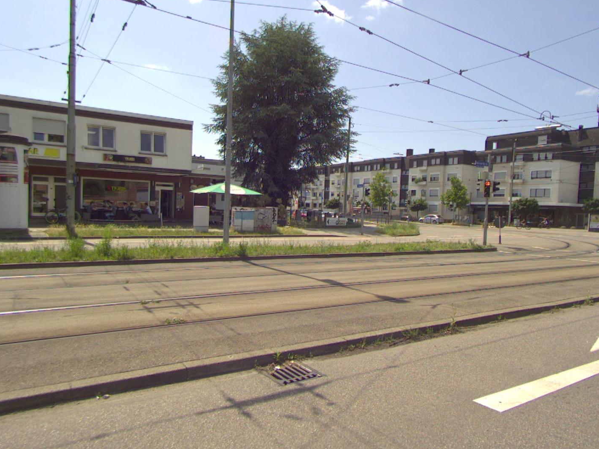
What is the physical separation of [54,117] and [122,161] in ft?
14.5

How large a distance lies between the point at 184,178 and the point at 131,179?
188 inches

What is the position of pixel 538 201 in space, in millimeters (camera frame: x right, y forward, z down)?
(36725, 67738, -3369)

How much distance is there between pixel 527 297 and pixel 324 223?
24.7m

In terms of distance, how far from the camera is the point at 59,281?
7135mm

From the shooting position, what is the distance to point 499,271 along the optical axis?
11213mm

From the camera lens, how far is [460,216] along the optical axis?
235 feet

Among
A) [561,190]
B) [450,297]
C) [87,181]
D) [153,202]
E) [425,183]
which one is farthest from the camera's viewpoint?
[425,183]

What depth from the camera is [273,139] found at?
39551 mm

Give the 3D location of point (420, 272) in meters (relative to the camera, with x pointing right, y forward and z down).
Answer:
(2.96, 10.56, 1.13)

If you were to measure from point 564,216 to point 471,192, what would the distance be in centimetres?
1470

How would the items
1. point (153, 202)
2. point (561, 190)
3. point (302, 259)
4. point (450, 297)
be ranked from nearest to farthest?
1. point (450, 297)
2. point (302, 259)
3. point (153, 202)
4. point (561, 190)

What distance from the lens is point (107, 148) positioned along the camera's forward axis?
25.4m

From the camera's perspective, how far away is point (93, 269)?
28.0ft

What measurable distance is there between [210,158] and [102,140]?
834 inches

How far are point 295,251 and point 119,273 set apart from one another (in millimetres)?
5809

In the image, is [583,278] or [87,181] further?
[87,181]

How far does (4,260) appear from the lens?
844 cm

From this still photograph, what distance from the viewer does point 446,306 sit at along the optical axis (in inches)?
264

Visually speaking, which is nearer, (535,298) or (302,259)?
(535,298)

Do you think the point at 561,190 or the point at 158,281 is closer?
the point at 158,281

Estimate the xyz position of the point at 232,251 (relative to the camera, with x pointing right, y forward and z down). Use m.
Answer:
(-1.92, 11.73, 0.73)

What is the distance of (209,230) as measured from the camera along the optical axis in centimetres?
2252
